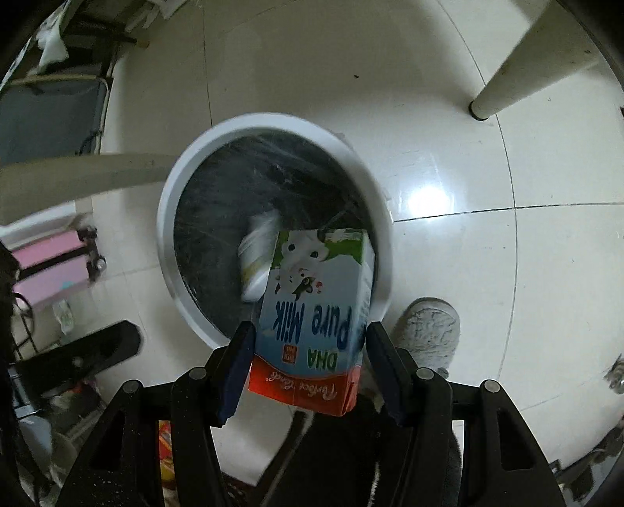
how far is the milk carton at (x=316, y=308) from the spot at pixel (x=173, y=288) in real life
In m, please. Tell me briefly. I get 0.204 m.
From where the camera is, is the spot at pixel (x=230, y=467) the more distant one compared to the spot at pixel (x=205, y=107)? Yes.
